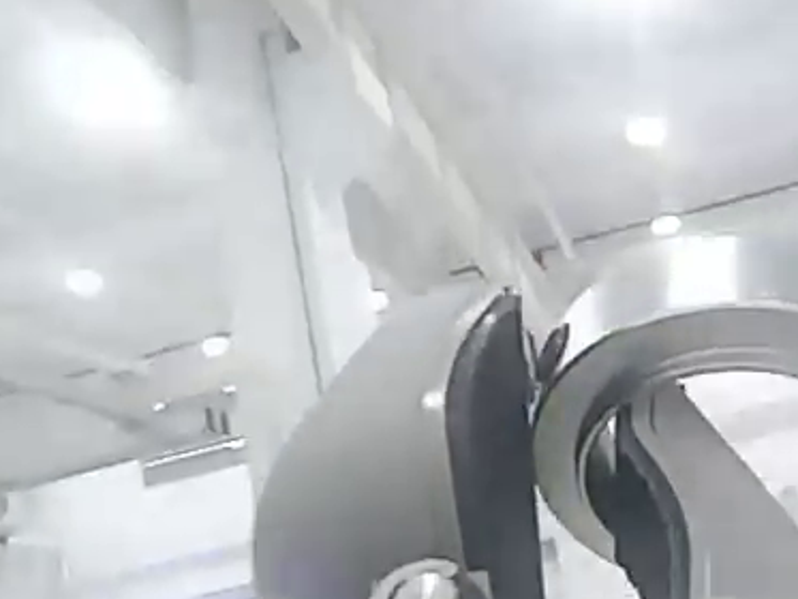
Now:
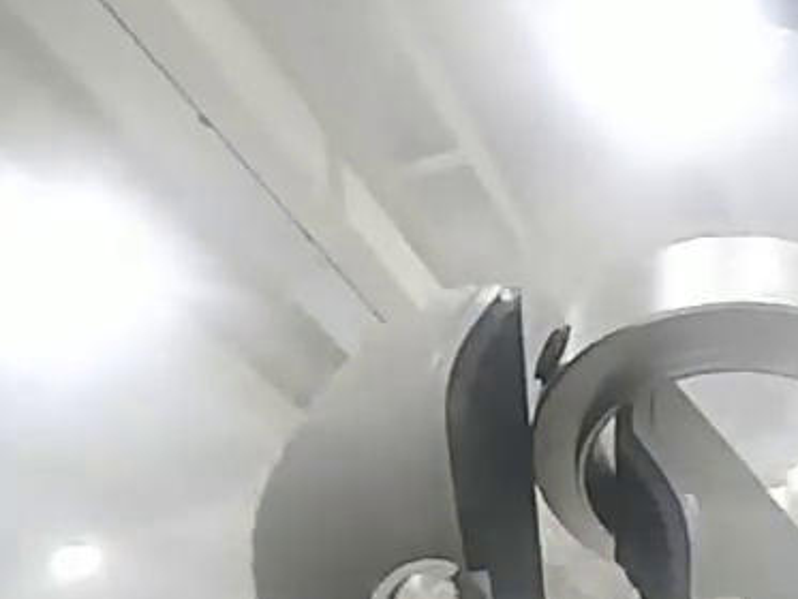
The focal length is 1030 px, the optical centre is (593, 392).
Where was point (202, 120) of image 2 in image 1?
out of view
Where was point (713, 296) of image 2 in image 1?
moved
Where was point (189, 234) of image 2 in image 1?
out of view
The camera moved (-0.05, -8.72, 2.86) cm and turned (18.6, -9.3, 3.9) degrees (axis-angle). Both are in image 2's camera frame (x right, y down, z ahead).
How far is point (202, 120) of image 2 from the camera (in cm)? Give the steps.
In image 1: out of view, so can't triangulate
Depth ≈ 465.2 cm
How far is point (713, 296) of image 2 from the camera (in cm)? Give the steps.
In image 1: it moved, so can't triangulate
Depth ≈ 12.1 cm
